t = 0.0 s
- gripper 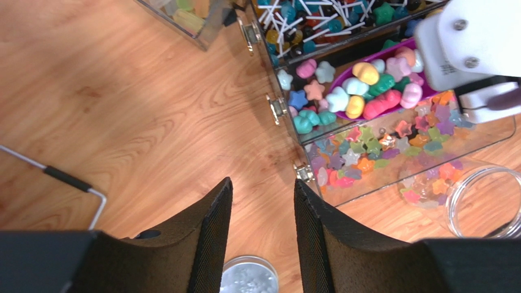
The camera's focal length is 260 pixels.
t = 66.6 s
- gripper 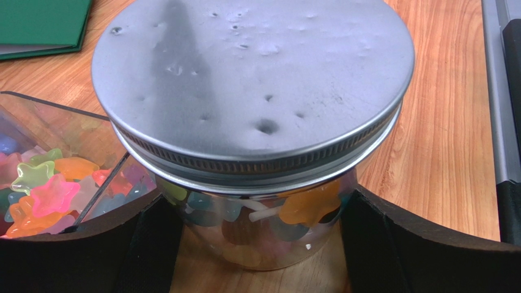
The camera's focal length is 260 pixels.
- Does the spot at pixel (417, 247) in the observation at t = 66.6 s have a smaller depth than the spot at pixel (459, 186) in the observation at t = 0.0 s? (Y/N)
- Y
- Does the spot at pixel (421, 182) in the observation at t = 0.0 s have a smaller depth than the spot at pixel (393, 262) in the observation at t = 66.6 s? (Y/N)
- N
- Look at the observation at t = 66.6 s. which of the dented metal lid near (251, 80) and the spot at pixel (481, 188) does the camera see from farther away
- the spot at pixel (481, 188)
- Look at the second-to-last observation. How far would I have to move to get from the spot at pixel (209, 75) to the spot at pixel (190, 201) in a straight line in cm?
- 15.7 centimetres
